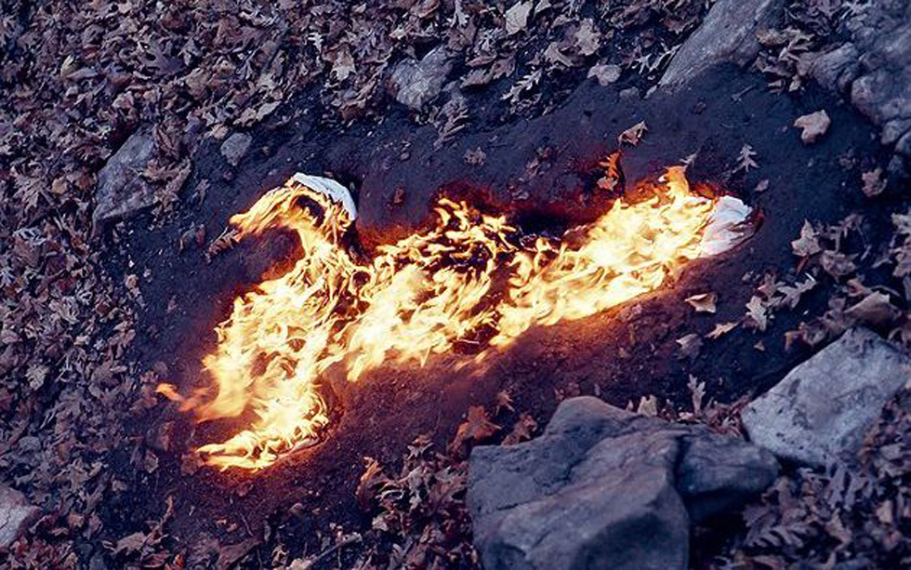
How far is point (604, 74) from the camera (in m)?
7.336
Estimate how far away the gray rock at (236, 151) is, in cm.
873.4
